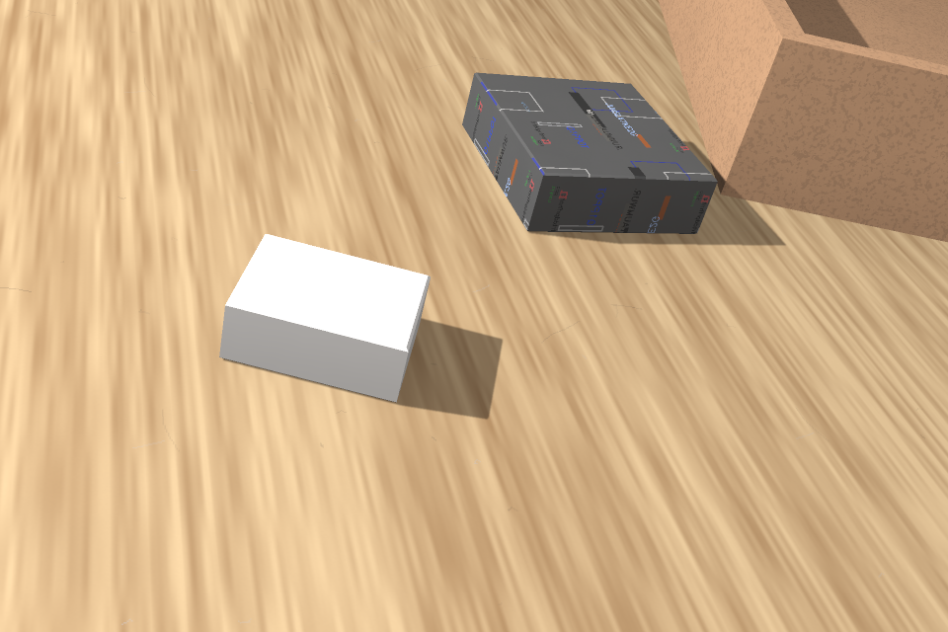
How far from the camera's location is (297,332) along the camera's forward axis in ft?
1.078

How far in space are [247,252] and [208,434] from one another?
9.3 centimetres

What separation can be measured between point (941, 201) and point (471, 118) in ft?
0.701

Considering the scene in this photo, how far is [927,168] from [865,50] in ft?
0.205

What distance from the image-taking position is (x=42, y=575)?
0.861ft

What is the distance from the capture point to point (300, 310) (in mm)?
331

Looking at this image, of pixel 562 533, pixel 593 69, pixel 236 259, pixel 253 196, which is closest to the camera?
pixel 562 533

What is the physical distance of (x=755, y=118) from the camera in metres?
0.482

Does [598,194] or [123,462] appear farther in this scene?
[598,194]

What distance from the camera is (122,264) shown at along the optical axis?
1.200 feet

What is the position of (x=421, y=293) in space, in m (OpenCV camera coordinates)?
(-0.017, -0.007, 0.351)

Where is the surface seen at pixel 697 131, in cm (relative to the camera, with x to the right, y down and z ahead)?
(11.0, -9.1, 55.4)

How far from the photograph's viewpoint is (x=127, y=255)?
37.0cm

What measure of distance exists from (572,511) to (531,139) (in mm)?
178

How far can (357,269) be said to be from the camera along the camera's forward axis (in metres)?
0.355

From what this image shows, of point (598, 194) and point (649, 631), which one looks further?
point (598, 194)

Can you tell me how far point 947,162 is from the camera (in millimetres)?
492

